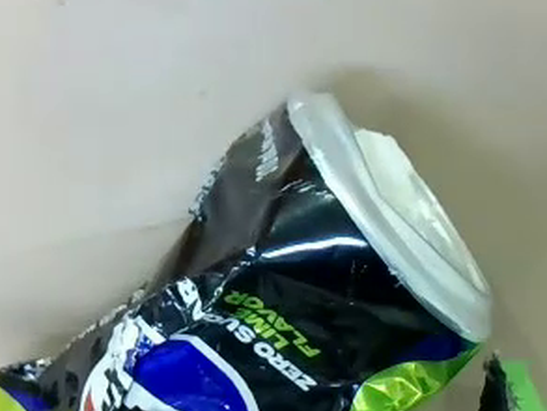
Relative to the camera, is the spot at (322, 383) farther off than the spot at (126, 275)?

nope

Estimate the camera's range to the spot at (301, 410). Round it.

Roughly 12 centimeters.

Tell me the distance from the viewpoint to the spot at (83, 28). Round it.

Maybe 15 centimeters.

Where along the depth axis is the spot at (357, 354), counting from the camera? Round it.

The camera is 11 centimeters from the spot at (357, 354).

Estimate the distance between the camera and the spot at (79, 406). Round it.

Approximately 13 centimeters.

